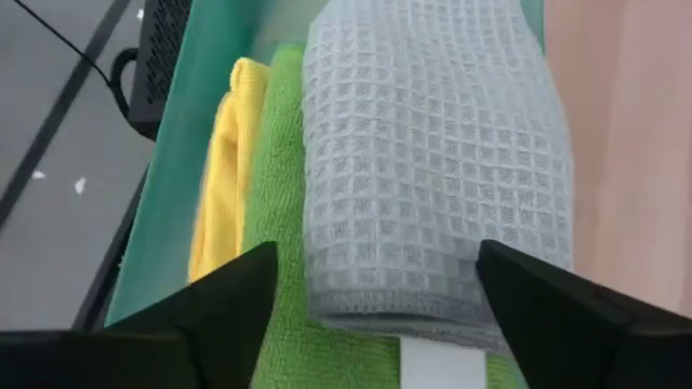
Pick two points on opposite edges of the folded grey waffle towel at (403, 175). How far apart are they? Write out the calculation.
Physical size ≈ 10.0 cm
Edge pixels: (306, 175), (572, 175)
Size in pixels = 572 - 306 = 266 px
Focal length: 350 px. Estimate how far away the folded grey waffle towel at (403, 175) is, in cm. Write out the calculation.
Depth = focal length × physical size / size in pixels = 350 × 10.0 / 266 = 13.2 cm
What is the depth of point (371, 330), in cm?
11.4
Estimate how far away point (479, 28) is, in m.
0.156
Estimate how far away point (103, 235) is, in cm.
113.8
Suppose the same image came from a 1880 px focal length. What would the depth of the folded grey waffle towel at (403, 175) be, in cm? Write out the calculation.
Depth = focal length × physical size / size in pixels = 1880 × 10.0 / 266 = 70.7 cm
